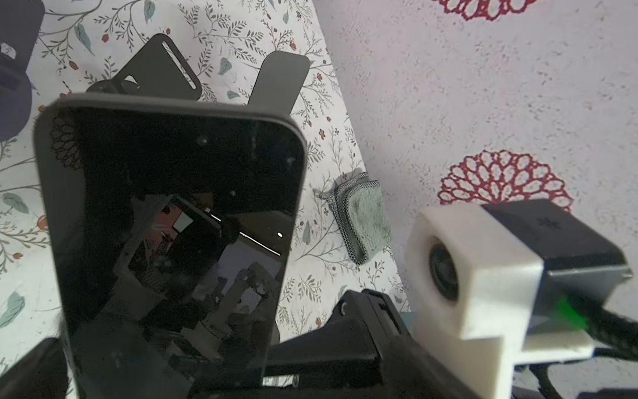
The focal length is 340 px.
**Question:** For this image, determine the depth of the point at [582, 18]. A rough figure will do.
**Answer:** 519 mm

**Question:** From the camera's point of view, which is nearer: the point at [375, 99] or the point at [155, 160]?
**Answer:** the point at [155, 160]

**Question:** What distance separates the point at [21, 365] from the point at [375, 99]? A rough figure will do.
**Answer:** 680 mm

**Question:** Please verify whether the lens is less than 1000 mm from the point at [584, 218]. Answer yes or no.
**Answer:** yes

